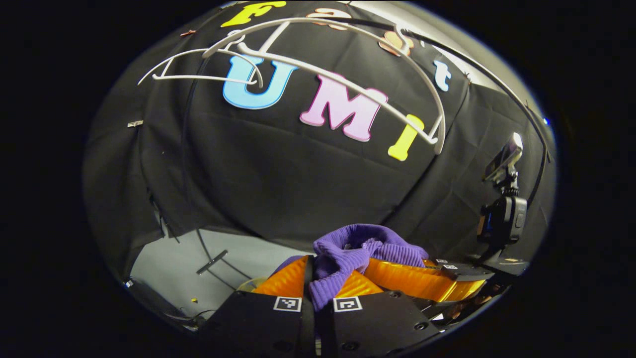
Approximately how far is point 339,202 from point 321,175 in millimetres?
173

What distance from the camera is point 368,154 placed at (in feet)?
2.062

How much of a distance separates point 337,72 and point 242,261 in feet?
3.763

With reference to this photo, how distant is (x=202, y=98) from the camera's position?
43.1cm

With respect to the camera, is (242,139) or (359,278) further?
(242,139)

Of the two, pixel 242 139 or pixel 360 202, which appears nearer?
pixel 242 139

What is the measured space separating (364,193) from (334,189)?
148 mm

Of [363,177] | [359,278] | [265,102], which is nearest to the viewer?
[359,278]

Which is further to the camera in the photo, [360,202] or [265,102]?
[360,202]

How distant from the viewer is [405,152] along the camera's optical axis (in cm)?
64.5

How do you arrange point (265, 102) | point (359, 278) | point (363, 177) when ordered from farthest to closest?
point (363, 177) → point (265, 102) → point (359, 278)

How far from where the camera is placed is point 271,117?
0.538 meters

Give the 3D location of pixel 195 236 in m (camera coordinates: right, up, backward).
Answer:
(-0.731, -0.366, -0.692)

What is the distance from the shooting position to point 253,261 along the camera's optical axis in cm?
71.7

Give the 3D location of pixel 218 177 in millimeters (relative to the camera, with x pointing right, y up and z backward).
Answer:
(-431, 24, -595)

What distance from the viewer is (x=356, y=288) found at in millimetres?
75

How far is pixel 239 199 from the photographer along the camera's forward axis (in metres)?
0.665

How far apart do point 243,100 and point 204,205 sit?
23.77 inches

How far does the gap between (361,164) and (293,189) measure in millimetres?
312

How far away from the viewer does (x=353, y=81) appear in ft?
1.782

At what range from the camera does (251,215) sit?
719mm

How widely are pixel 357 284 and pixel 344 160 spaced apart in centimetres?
57.8

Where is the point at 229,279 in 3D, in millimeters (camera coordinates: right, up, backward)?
(-439, -548, -558)
